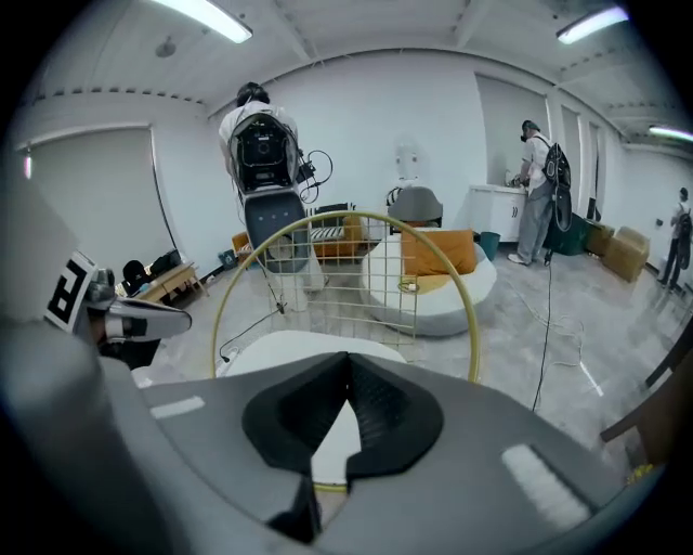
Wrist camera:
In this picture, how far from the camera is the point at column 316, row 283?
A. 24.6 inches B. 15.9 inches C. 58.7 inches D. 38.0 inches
C
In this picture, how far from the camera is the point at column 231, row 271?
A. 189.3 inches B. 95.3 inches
B
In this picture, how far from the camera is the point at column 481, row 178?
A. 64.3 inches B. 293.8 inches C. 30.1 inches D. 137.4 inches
A
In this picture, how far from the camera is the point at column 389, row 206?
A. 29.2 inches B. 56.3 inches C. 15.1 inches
B
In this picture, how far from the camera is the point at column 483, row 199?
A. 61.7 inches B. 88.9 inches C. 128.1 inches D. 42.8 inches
A
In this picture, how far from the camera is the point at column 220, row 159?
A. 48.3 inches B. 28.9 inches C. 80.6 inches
C
